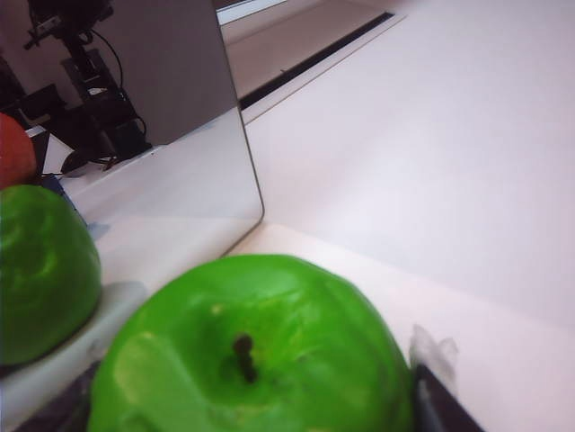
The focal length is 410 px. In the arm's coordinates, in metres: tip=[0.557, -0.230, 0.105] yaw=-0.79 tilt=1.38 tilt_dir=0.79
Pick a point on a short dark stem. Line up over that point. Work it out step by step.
Short dark stem: at (243, 345)
Going straight down, the gripper lands at: (255, 380)
Error right in the picture ~ -0.001 m
Error up in the picture ~ 0.003 m
Picture right, in the arm's axes = (cos(yaw), sin(yaw)) = (cos(-0.79), sin(-0.79)) = (0.704, -0.710)
Picture up, in the arm's axes = (-sin(yaw), cos(yaw)) = (0.710, 0.704)
Move = error right * picture right + error up * picture up = -0.001 * (0.704, -0.710) + 0.003 * (0.710, 0.704) = (0.001, 0.003) m
Goal = tip + move = (0.557, -0.230) + (0.001, 0.003) = (0.558, -0.227) m
Distance to move = sqrt(0.001**2 + 0.003**2) = 0.003 m
Lined up before the move (within 0.02 m)? 0.003 < 0.02, so yes
